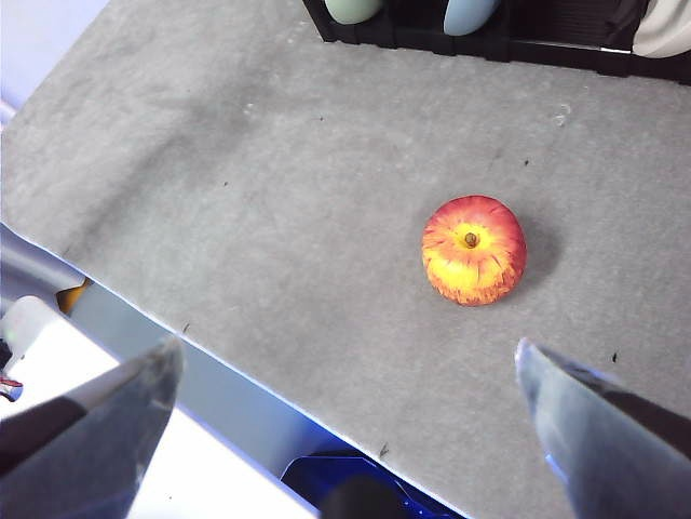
| fingertips to the apple along approach axis | 17 cm. |
| L/R offset to the apple | Right by 8 cm. |
